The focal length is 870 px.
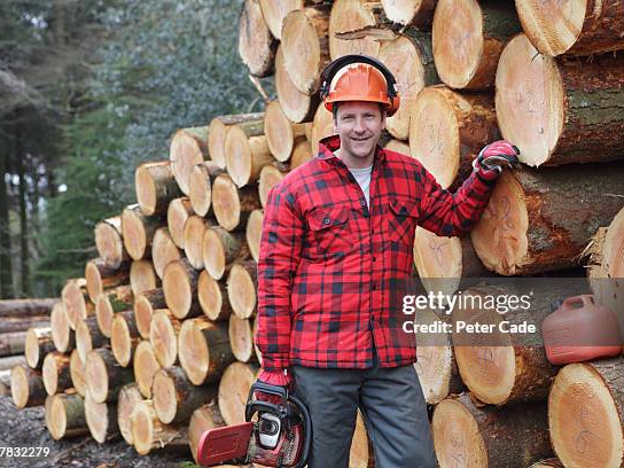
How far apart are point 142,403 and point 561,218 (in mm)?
3624

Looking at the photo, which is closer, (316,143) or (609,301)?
(609,301)

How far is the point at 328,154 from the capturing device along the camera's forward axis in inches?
128

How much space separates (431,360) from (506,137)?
1025 millimetres

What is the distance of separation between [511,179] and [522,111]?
0.84ft

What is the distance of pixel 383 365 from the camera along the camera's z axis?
3.16m

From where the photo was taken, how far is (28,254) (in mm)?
19603

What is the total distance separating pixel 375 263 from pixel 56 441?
453cm

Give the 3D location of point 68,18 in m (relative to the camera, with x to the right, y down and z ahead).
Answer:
(-5.03, -4.44, 18.00)

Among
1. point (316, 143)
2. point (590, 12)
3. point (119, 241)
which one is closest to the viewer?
point (590, 12)

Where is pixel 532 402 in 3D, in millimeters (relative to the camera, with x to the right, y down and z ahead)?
(916, 697, 3589)

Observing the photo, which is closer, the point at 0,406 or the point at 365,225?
the point at 365,225

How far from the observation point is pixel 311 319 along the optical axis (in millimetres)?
3206

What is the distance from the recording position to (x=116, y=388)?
252 inches

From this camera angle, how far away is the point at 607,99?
121 inches

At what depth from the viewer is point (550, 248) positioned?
10.7 feet

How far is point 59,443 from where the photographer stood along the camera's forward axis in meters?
6.81

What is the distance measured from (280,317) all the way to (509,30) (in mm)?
1446

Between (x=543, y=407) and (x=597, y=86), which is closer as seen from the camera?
(x=597, y=86)

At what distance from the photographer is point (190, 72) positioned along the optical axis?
35.3 feet

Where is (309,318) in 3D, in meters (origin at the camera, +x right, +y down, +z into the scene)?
(-0.01, 0.31, 3.21)

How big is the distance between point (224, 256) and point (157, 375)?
3.61 feet

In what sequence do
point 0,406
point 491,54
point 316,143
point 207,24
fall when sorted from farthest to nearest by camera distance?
1. point 207,24
2. point 0,406
3. point 316,143
4. point 491,54
